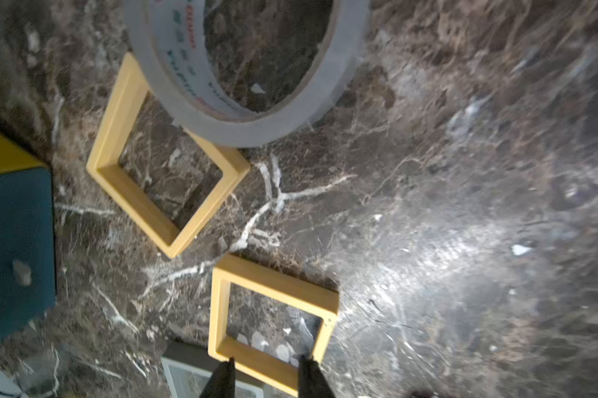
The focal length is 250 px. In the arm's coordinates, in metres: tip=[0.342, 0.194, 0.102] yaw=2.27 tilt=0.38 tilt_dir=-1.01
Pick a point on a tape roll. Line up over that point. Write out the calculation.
Tape roll: pixel (164, 23)
Where the gripper would land: (312, 257)
Offset right in the image ≈ -0.068 m
Offset up in the image ≈ 0.119 m
Image right, in the arm's axes = (cos(yaw), sin(yaw)) = (cos(2.27), sin(2.27)) = (-0.644, 0.765)
Image up, in the arm's axes = (-sin(yaw), cos(yaw)) = (-0.765, -0.644)
Move = offset right * image right + offset up * image up = -0.068 * (-0.644, 0.765) + 0.119 * (-0.765, -0.644) = (-0.047, -0.129) m
New position = tip + move = (0.342, 0.194) + (-0.047, -0.129) = (0.295, 0.065) m
Distance to move = sqrt((-0.047)^2 + (-0.129)^2) = 0.137 m
Lined up before the move (within 0.02 m)? 0.137 >= 0.02, so no
